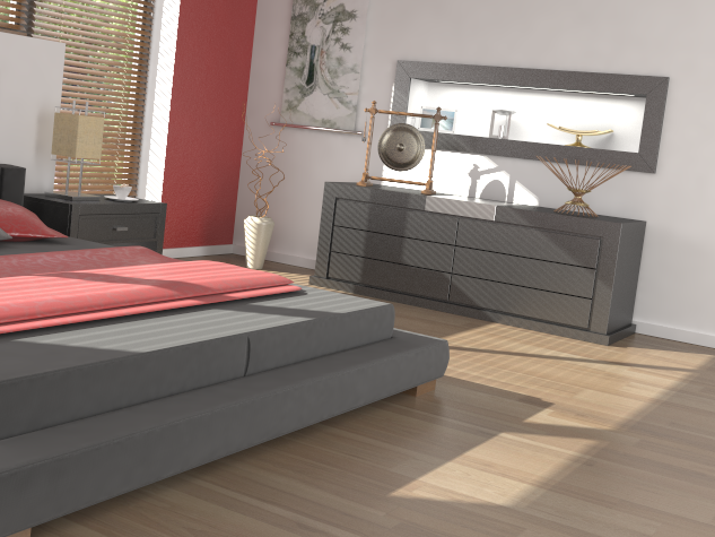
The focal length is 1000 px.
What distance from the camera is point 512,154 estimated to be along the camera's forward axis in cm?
580

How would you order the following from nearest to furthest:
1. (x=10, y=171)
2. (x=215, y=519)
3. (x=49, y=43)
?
1. (x=215, y=519)
2. (x=10, y=171)
3. (x=49, y=43)

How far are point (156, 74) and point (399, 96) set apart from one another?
1.49 metres

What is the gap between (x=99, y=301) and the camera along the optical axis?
2798 mm

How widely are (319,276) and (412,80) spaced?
1.34m

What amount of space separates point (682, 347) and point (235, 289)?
2.84 metres

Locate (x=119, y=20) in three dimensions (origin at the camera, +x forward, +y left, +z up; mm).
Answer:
(5747, 1397, 1451)

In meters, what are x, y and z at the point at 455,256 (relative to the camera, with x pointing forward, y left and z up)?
(5.42, -0.52, 0.07)

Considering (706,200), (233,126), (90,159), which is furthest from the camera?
(233,126)

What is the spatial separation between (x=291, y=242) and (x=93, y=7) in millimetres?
1967

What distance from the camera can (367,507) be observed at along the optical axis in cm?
248

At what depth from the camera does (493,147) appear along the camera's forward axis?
19.2 ft

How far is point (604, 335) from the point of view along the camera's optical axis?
505cm

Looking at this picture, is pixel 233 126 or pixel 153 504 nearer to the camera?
pixel 153 504

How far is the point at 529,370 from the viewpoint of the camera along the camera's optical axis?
427 centimetres

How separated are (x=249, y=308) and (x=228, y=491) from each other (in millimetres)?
854

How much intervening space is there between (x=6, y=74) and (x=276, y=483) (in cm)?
304

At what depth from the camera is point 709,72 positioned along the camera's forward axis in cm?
528

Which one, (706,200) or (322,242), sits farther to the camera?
(322,242)

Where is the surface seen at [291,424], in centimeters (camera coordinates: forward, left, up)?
(281, 18, -44)

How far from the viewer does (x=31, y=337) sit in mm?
2457

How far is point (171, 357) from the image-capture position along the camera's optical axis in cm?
253
